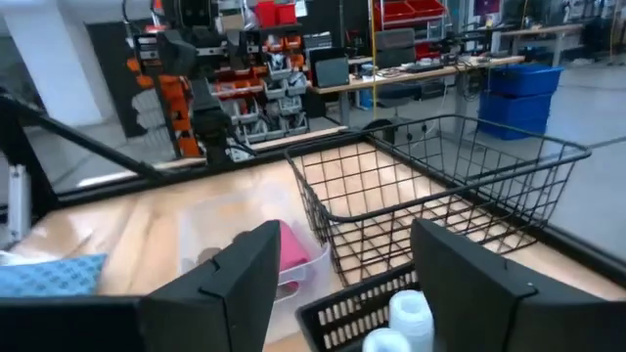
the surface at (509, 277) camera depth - 6 centimetres
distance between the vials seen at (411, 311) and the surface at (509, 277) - 21 centimetres
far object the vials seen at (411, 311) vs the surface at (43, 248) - the surface at (43, 248)
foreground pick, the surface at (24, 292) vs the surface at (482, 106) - the surface at (24, 292)
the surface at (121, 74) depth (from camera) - 320 centimetres
